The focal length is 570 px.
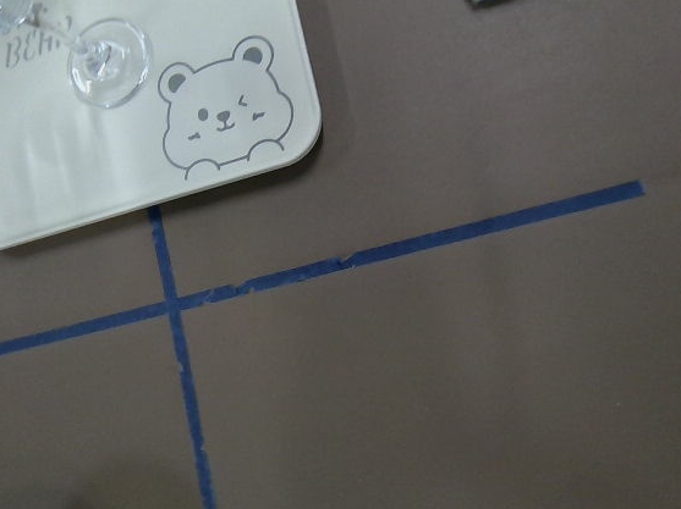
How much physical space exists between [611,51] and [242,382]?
1.068 feet

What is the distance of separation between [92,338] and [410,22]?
1.068 ft

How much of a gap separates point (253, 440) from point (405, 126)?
0.239 meters

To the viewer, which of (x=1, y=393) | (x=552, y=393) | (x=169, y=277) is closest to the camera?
(x=552, y=393)

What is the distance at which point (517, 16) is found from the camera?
1.217 ft

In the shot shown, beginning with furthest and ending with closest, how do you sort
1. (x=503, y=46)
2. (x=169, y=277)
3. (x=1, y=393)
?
(x=1, y=393) > (x=169, y=277) > (x=503, y=46)

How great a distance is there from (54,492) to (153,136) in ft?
0.912

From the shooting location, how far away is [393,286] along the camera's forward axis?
37.5 cm

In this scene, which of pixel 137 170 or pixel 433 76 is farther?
pixel 137 170

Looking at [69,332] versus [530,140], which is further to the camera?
[69,332]

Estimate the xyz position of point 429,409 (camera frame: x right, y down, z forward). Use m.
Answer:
(0.058, 0.100, 0.362)

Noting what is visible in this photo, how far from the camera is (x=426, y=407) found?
0.363 meters

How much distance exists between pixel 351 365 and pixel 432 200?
122mm

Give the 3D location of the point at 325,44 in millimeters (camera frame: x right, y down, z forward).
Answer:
(-10, -149, 402)

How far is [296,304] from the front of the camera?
0.390 m

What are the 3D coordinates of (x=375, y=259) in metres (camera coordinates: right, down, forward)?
(0.024, 0.003, 0.379)

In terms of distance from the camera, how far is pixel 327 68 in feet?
1.314

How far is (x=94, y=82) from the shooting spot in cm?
44.2

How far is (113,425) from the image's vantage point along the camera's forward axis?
416mm

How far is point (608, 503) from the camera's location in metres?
0.332

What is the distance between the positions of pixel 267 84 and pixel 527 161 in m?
0.189

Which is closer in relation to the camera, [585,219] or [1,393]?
[585,219]

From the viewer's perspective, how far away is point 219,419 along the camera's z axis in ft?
1.300
